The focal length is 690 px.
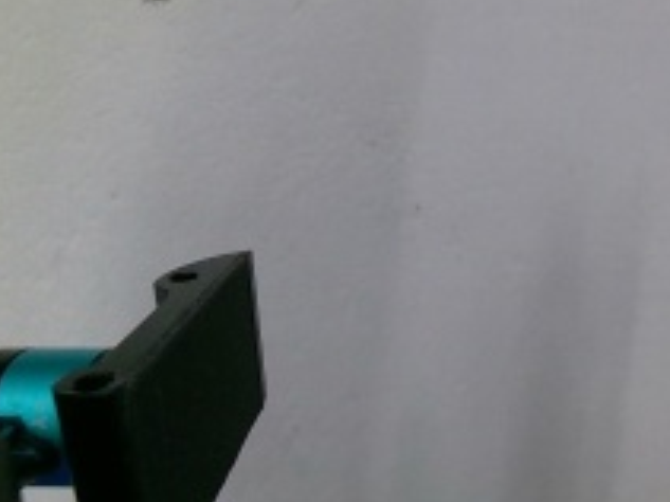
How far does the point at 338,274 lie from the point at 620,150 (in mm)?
79

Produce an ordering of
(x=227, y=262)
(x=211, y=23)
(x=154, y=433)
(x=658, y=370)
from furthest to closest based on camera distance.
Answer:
(x=211, y=23), (x=658, y=370), (x=227, y=262), (x=154, y=433)

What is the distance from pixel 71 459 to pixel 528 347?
0.395 ft

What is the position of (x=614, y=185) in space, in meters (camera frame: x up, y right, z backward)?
(0.017, 0.071, -0.168)

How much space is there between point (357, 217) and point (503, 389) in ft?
0.188

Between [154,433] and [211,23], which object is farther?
[211,23]

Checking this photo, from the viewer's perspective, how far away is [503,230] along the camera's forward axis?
0.172 m

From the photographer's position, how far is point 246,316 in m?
0.109

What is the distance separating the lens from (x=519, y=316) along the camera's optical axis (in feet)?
0.555

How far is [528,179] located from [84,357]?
11.9 centimetres

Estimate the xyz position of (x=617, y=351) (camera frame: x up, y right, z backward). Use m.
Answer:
(-0.025, 0.071, -0.164)

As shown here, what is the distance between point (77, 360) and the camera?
0.088m

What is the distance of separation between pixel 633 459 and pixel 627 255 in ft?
0.168

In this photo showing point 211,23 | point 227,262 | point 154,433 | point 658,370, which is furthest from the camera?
point 211,23

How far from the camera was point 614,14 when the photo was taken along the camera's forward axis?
172 mm

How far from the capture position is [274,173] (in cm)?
18.4

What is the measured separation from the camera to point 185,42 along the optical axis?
19.2 cm

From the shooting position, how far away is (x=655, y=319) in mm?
163

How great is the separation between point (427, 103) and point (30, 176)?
105 millimetres

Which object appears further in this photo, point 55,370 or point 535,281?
point 535,281

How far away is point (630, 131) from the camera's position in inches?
6.64

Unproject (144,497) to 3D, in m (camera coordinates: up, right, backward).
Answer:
(-0.026, -0.019, -0.074)

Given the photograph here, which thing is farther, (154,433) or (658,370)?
(658,370)
